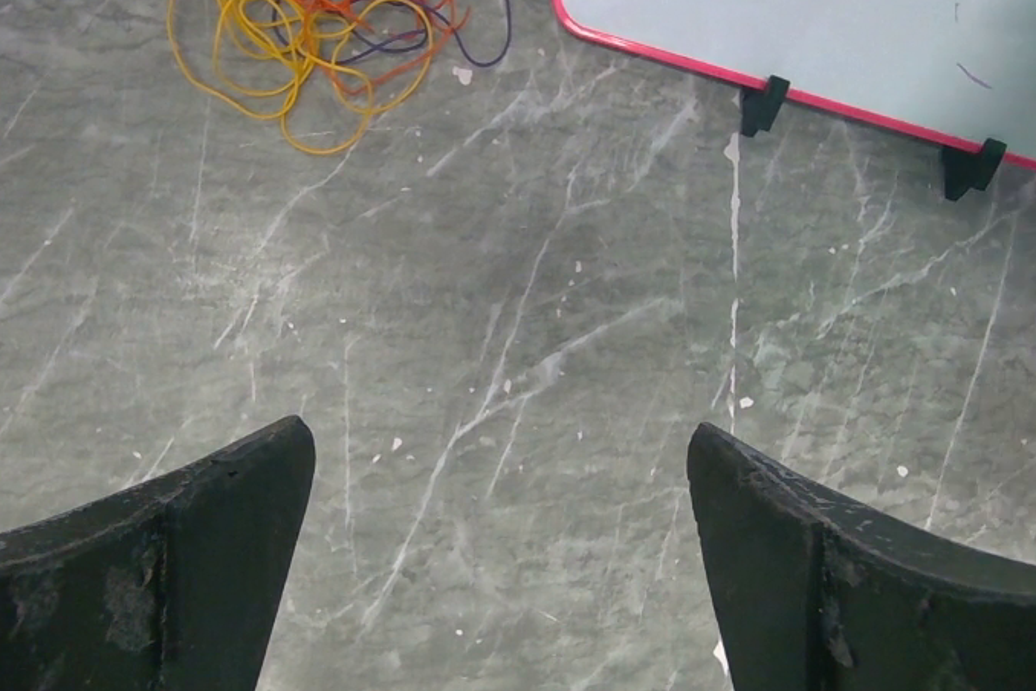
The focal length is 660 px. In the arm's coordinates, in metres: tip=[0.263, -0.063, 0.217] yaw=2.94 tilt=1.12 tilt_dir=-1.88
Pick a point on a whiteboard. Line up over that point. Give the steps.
Whiteboard: pixel (966, 63)
Where the gripper would land: (428, 469)
Error right in the picture ≈ 0.309 m
Error up in the picture ≈ 0.246 m
Picture right, in the arm's axes = (cos(yaw), sin(yaw)) = (cos(2.94), sin(2.94)) = (-0.980, 0.200)
Picture up, in the arm's axes = (-sin(yaw), cos(yaw)) = (-0.200, -0.980)
Move = error right × picture right + error up × picture up = 0.309 × (-0.980, 0.200) + 0.246 × (-0.200, -0.980) = (-0.352, -0.179) m
Target = tip + move = (0.263, -0.063) + (-0.352, -0.179) = (-0.089, -0.242) m
Distance to move = √((-0.352)² + (-0.179)²) = 0.395 m
Lined up before the move (within 0.02 m)? 0.395 ≥ 0.02, so no
